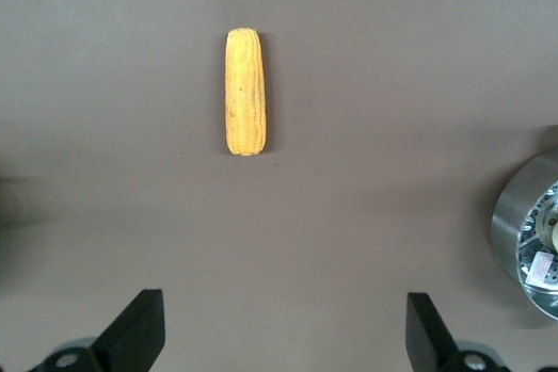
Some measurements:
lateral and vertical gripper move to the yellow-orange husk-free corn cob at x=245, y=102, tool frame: 0.07 m to the left; 0.08 m up
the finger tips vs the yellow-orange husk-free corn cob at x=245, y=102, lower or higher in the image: lower
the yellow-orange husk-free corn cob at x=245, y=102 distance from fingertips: 0.36 m
